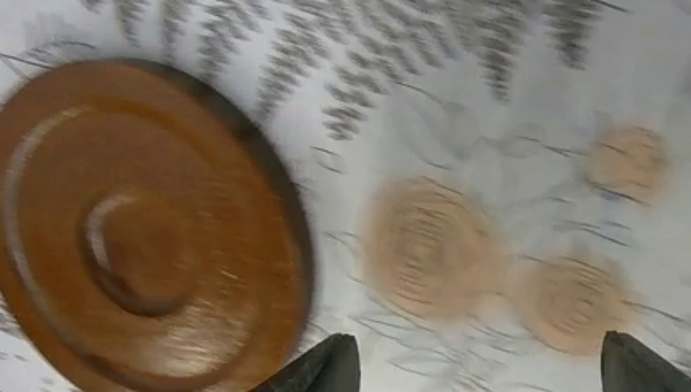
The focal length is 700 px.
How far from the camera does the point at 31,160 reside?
0.725 feet

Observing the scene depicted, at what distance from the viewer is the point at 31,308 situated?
239mm

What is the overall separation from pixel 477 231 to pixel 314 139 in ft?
0.16

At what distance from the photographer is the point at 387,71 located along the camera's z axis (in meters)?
0.18

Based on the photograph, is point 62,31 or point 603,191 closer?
point 603,191

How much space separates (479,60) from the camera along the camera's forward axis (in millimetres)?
167

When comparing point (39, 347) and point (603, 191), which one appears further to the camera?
point (39, 347)

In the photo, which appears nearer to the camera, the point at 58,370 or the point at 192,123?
the point at 192,123

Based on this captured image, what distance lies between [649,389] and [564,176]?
0.07 metres

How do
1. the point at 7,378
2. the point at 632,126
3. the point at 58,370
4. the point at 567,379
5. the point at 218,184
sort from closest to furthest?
the point at 632,126, the point at 567,379, the point at 218,184, the point at 58,370, the point at 7,378

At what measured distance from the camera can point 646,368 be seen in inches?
4.27

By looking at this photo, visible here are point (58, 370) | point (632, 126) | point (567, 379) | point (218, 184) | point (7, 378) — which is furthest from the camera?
point (7, 378)

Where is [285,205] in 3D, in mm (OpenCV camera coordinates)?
(-15, 3, 193)

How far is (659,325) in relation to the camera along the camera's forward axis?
16.1 cm

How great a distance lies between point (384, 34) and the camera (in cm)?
17.6

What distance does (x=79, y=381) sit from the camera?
0.24 meters

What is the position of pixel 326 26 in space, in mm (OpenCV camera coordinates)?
(-4, -42, 182)

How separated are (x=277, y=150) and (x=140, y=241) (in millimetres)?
52

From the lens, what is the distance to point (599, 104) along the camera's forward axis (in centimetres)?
15.6

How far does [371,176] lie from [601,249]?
2.46 inches

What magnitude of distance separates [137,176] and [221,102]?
0.03 m

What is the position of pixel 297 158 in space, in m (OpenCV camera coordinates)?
(-0.012, -0.010, 0.195)
